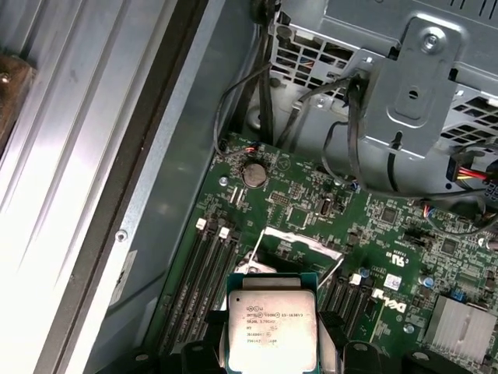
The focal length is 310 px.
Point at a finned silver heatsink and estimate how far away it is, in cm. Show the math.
Pixel: (460, 326)
Endpoints: (451, 354), (468, 305)
Size in the image = sqrt((468 - 451)**2 + (354 - 305)**2) = 52 px
Physical size ~ 4.3 cm
Depth = focal length * physical size / size in the image = 310 * 4.3 / 52 = 25.6 cm
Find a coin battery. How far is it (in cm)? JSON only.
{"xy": [254, 172], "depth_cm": 26.7}
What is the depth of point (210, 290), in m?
0.27
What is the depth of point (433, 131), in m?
0.19
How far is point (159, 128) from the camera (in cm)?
12.6
